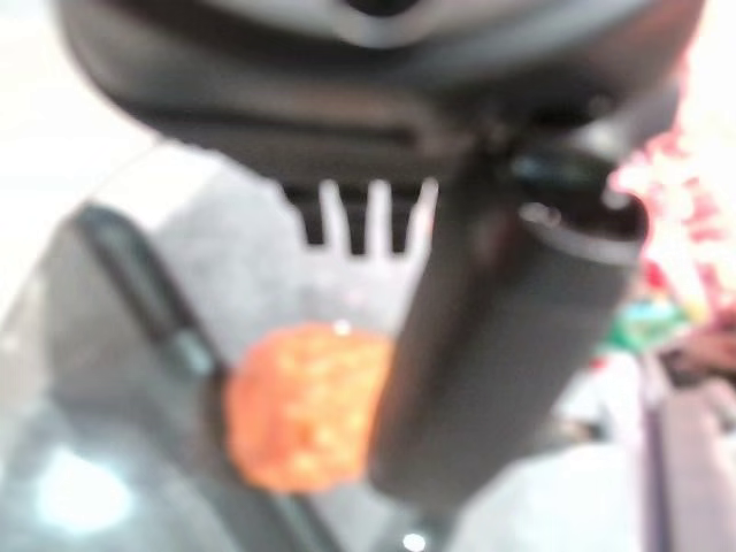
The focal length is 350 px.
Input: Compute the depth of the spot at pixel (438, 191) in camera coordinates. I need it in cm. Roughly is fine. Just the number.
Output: 6
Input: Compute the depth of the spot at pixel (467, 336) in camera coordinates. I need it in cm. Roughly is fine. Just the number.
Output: 6
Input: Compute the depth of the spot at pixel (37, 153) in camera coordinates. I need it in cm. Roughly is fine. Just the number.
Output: 46
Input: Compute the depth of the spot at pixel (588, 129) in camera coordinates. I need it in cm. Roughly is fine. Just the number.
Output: 5
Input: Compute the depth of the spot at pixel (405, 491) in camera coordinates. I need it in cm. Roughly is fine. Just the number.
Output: 9
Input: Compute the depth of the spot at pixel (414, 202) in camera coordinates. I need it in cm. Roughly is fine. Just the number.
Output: 13
